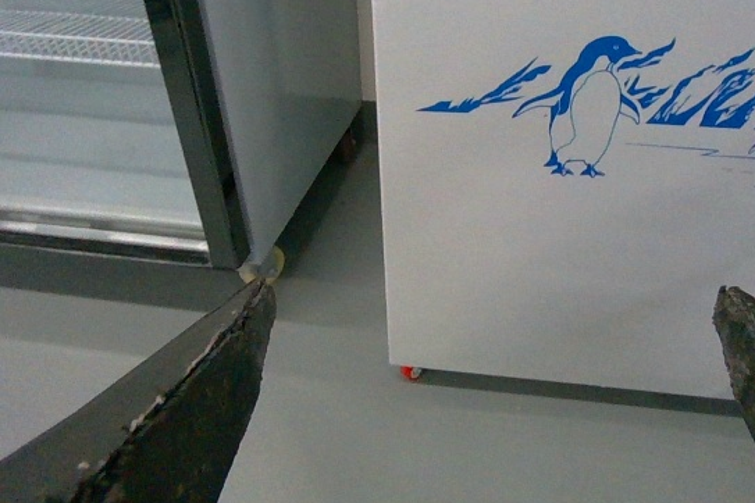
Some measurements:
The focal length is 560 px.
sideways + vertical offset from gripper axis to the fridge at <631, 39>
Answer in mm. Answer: 132mm right, then 43mm down.
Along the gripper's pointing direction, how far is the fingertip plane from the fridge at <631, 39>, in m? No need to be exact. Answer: Around 0.34m.
